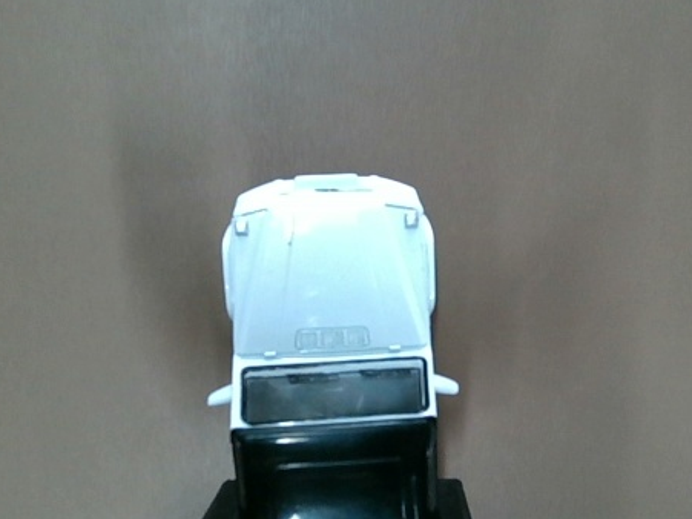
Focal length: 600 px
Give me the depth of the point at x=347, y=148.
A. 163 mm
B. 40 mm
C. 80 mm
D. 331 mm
A.
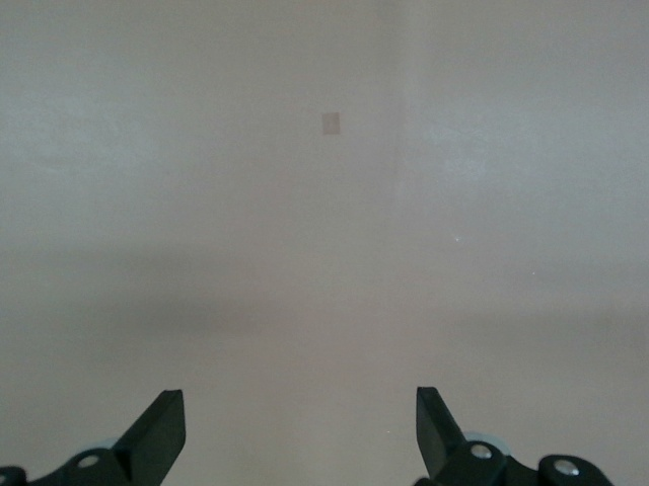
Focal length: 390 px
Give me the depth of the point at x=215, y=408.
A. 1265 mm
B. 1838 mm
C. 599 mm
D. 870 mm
C.
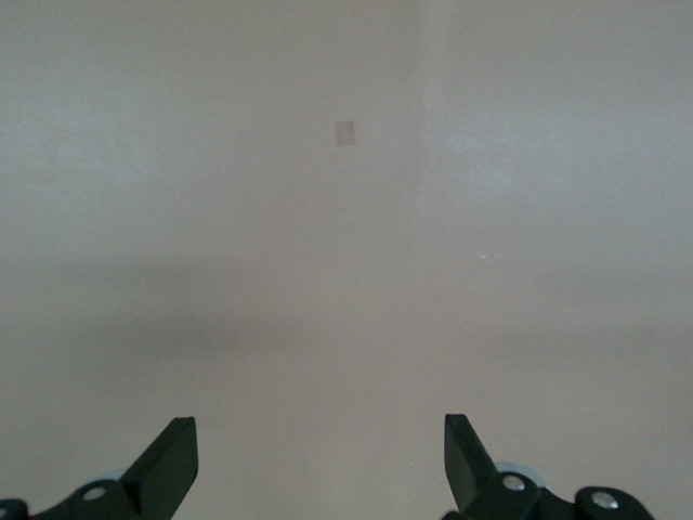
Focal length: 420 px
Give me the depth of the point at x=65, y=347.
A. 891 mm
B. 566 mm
B.
